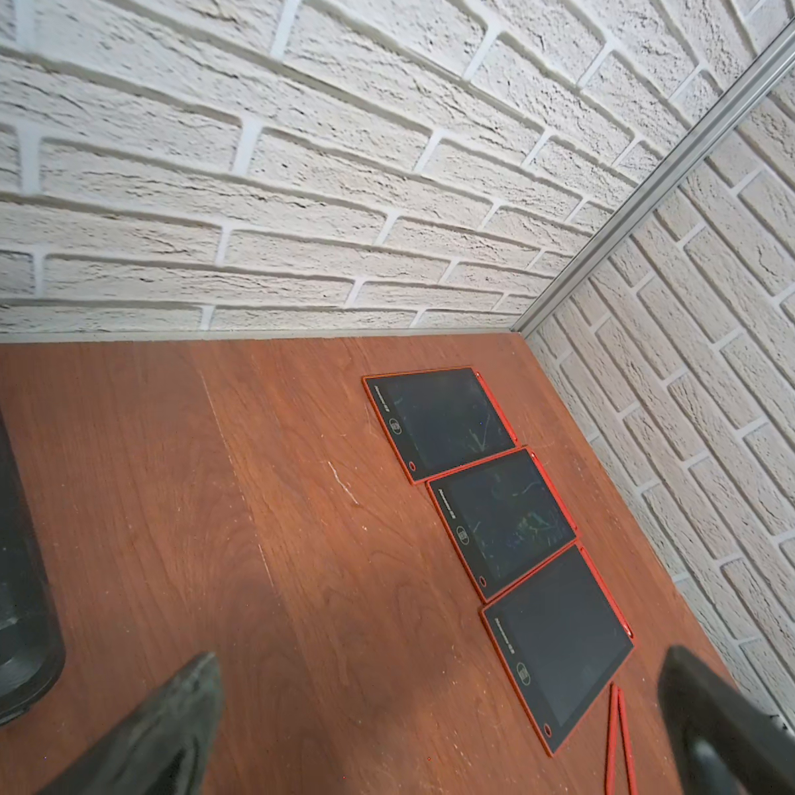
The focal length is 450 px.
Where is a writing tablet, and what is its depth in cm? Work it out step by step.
Location: (438, 412)
Edges: (425, 371), (459, 466)
Size in the image = sqrt((459 - 425)^2 + (466 - 371)^2) = 101 px
Actual size ≈ 13.6 cm
Distance = focal length * actual size / size in the image = 450 * 13.6 / 101 = 60.6 cm
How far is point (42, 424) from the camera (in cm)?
34.3
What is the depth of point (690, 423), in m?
0.70
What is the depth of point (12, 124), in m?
0.28
